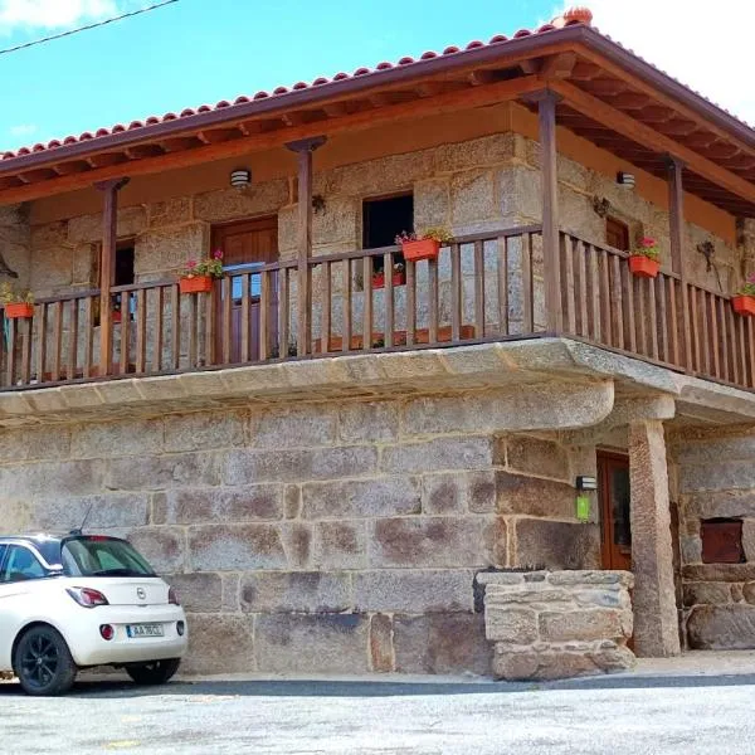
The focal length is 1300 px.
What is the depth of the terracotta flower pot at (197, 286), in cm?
1136.7
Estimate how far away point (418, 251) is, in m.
10.44
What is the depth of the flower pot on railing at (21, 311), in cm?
1232.8
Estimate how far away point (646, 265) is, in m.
10.98
